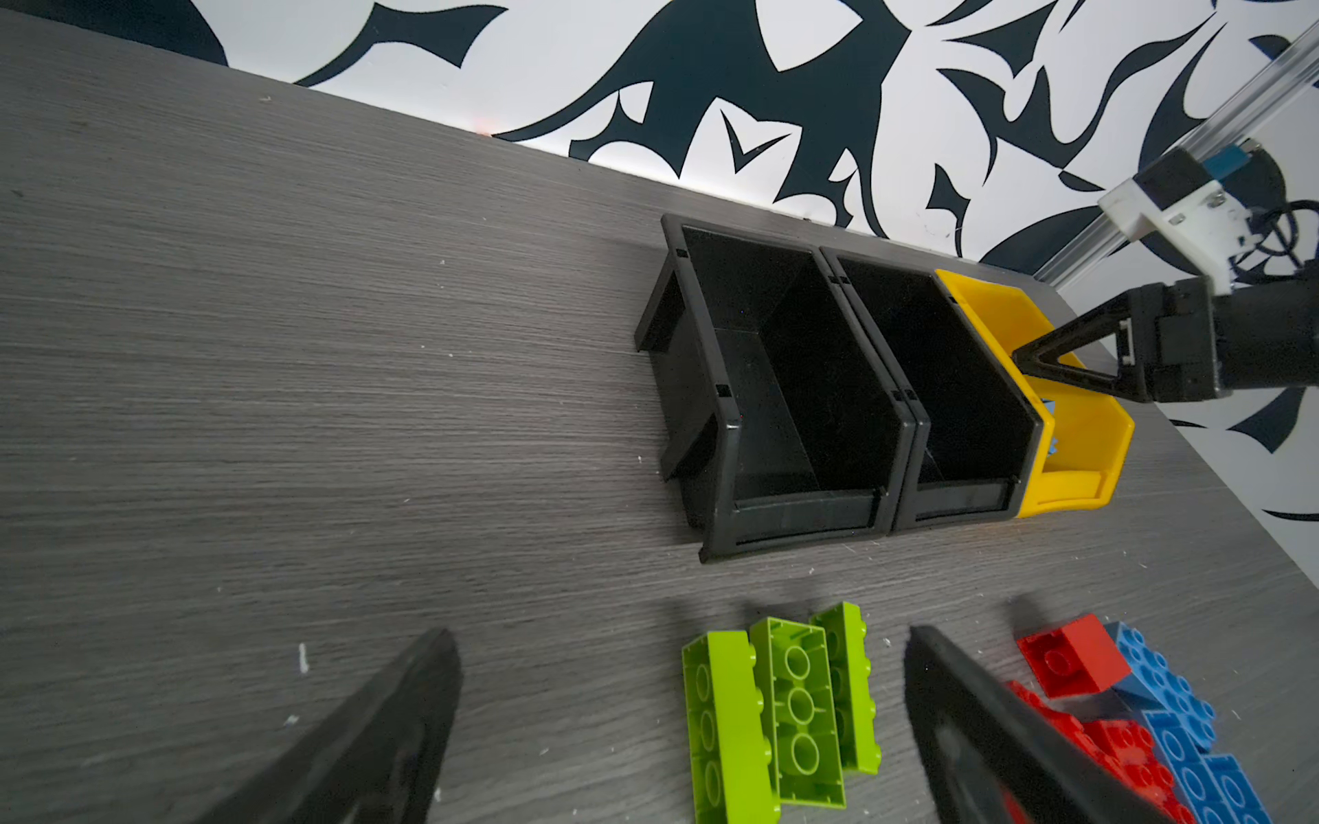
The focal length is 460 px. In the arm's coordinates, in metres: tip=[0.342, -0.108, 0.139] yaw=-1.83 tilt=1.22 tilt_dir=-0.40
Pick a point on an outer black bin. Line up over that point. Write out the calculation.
Outer black bin: pixel (790, 419)
Going straight down, the gripper lands at: (562, 742)
Offset right in the picture ≈ 0.133 m
Offset up in the picture ≈ 0.183 m
Picture right, in the arm's axes = (cos(yaw), sin(yaw)) = (cos(-1.83), sin(-1.83)) = (-0.256, -0.967)
Picture up, in the arm's axes = (-sin(yaw), cos(yaw)) = (0.967, -0.256)
Move = offset right * picture right + offset up * picture up = 0.133 * (-0.256, -0.967) + 0.183 * (0.967, -0.256) = (0.143, -0.175) m
Goal = tip + move = (0.342, -0.108) + (0.143, -0.175) = (0.485, -0.283) m
Distance to move = sqrt(0.143^2 + (-0.175)^2) = 0.226 m
Lined up before the move (within 0.02 m)? 0.226 >= 0.02, so no
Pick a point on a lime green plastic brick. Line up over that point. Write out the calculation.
Lime green plastic brick: pixel (730, 748)
Going straight down, the gripper lands at: (562, 742)
Offset right in the picture ≈ 0.058 m
Offset up in the picture ≈ -0.003 m
Picture right, in the arm's axes = (cos(yaw), sin(yaw)) = (cos(-1.83), sin(-1.83)) = (-0.256, -0.967)
Picture up, in the arm's axes = (-sin(yaw), cos(yaw)) = (0.967, -0.256)
Move = offset right * picture right + offset up * picture up = 0.058 * (-0.256, -0.967) + (-0.003) * (0.967, -0.256) = (-0.018, -0.055) m
Goal = tip + move = (0.342, -0.108) + (-0.018, -0.055) = (0.324, -0.163) m
Distance to move = sqrt((-0.018)^2 + (-0.055)^2) = 0.058 m
Lined up before the move (within 0.02 m)? 0.058 >= 0.02, so no
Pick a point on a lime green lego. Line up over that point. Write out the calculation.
Lime green lego: pixel (845, 627)
Going straight down, the gripper lands at: (562, 742)
Offset right in the picture ≈ 0.122 m
Offset up in the picture ≈ 0.043 m
Picture right, in the arm's axes = (cos(yaw), sin(yaw)) = (cos(-1.83), sin(-1.83)) = (-0.256, -0.967)
Picture up, in the arm's axes = (-sin(yaw), cos(yaw)) = (0.967, -0.256)
Move = offset right * picture right + offset up * picture up = 0.122 * (-0.256, -0.967) + 0.043 * (0.967, -0.256) = (0.010, -0.129) m
Goal = tip + move = (0.342, -0.108) + (0.010, -0.129) = (0.352, -0.237) m
Distance to move = sqrt(0.010^2 + (-0.129)^2) = 0.129 m
Lined up before the move (within 0.02 m)? 0.129 >= 0.02, so no
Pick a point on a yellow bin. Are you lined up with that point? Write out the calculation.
Yellow bin: pixel (1074, 476)
Going straight down, the gripper lands at: (562, 742)
Offset right in the picture ≈ 0.349 m
Offset up in the picture ≈ 0.162 m
Picture right, in the arm's axes = (cos(yaw), sin(yaw)) = (cos(-1.83), sin(-1.83)) = (-0.256, -0.967)
Picture up, in the arm's axes = (-sin(yaw), cos(yaw)) = (0.967, -0.256)
Move = offset right * picture right + offset up * picture up = 0.349 * (-0.256, -0.967) + 0.162 * (0.967, -0.256) = (0.067, -0.379) m
Goal = tip + move = (0.342, -0.108) + (0.067, -0.379) = (0.409, -0.487) m
Distance to move = sqrt(0.067^2 + (-0.379)^2) = 0.385 m
Lined up (within 0.02 m)? 0.385 >= 0.02, so no
